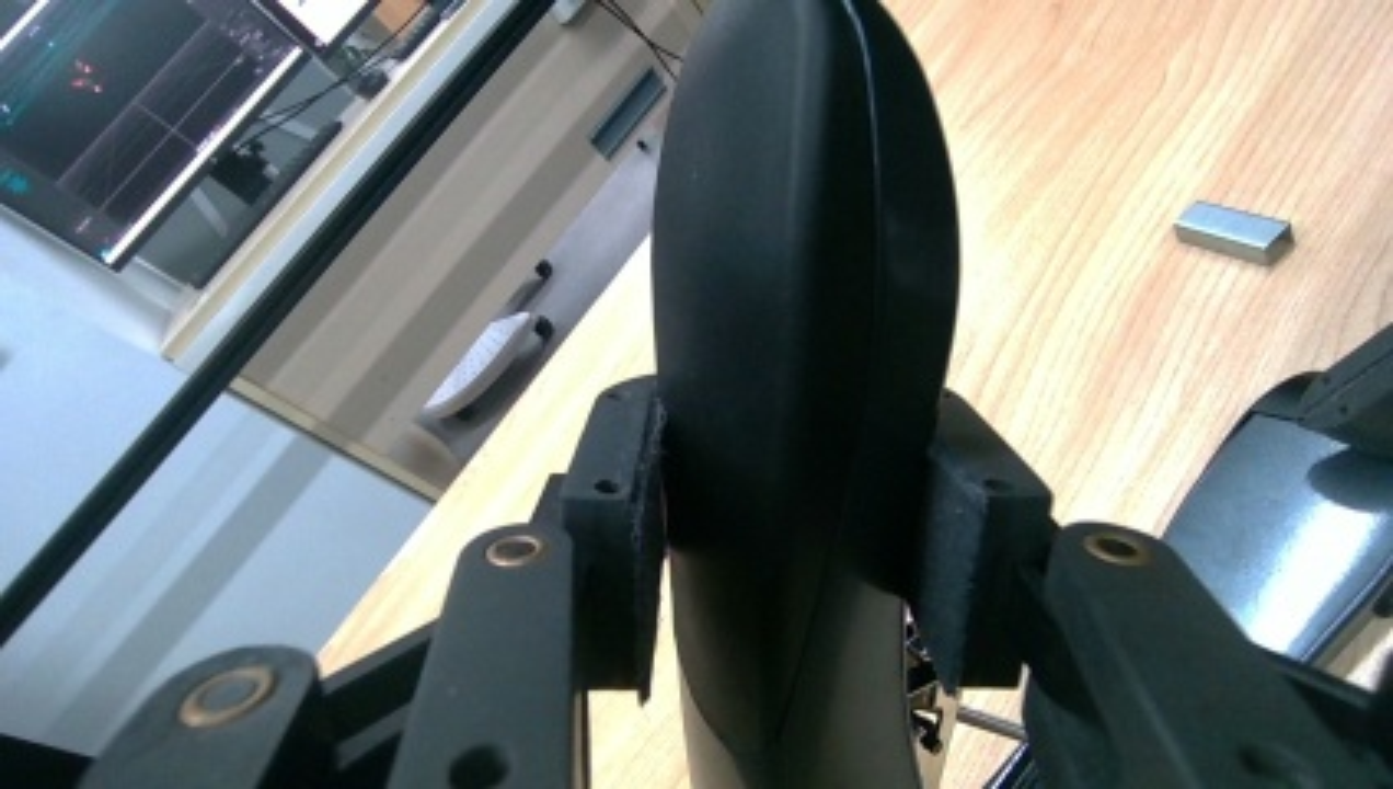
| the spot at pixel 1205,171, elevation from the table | 0 inches. |
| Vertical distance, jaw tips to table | 7 inches. |
